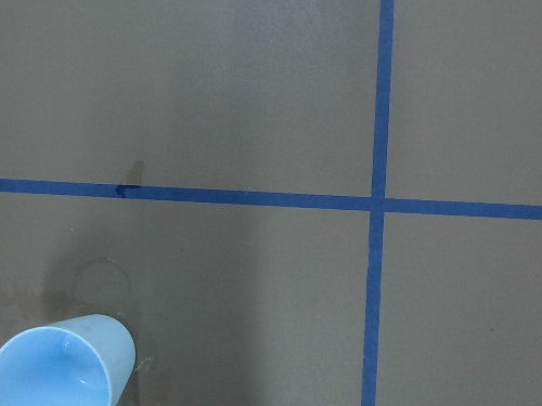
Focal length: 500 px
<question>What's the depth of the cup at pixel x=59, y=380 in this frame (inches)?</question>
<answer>Estimated at 13.8 in.</answer>
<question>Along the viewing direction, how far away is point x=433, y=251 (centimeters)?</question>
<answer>The camera is 36.5 cm from point x=433, y=251.</answer>
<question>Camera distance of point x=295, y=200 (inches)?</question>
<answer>The camera is 14.4 in from point x=295, y=200.</answer>
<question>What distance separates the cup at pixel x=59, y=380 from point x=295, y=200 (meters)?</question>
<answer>My estimate is 0.211 m.</answer>
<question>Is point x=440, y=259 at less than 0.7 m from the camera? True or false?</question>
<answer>True.</answer>
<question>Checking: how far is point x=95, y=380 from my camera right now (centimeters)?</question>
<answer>36.5 cm.</answer>
